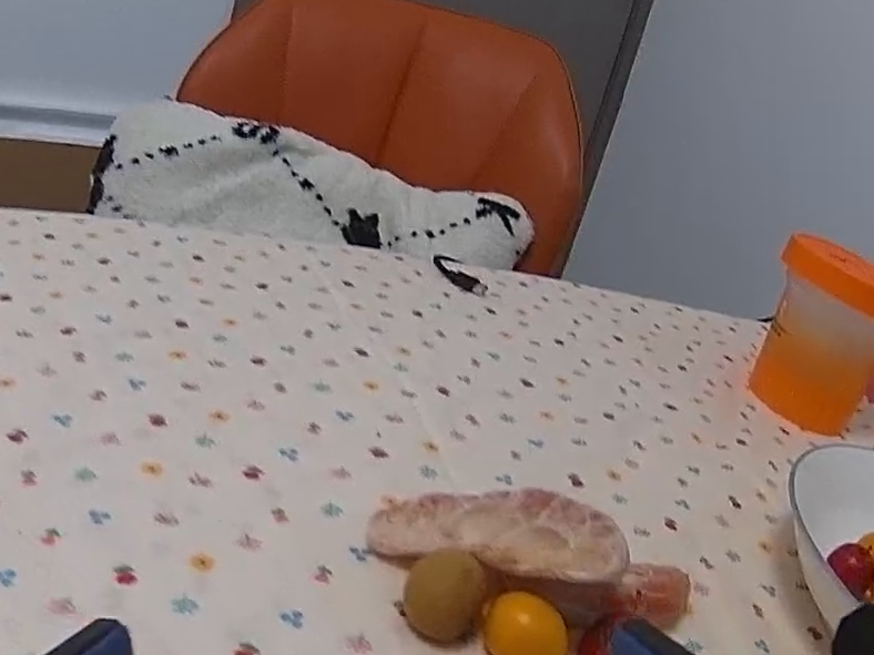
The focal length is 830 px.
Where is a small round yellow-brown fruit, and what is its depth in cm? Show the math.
Location: (447, 582)
Opposite edges: (433, 641), (455, 549)
Size in pixels = √((455 - 433)² + (641 - 549)²) = 95 px
Real size ≈ 2.9 cm
Distance from the camera = focal length × real size / size in pixels = 830 × 2.9 / 95 = 25.3 cm
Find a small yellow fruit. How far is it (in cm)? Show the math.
Location: (521, 626)
Opposite edges: (483, 632), (567, 632)
Size in pixels = 567 - 483 = 84 px
Real size ≈ 2.6 cm
Distance from the camera = focal length × real size / size in pixels = 830 × 2.6 / 84 = 25.7 cm
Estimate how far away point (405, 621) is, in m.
0.258
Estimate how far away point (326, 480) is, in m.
0.311
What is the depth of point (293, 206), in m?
0.834
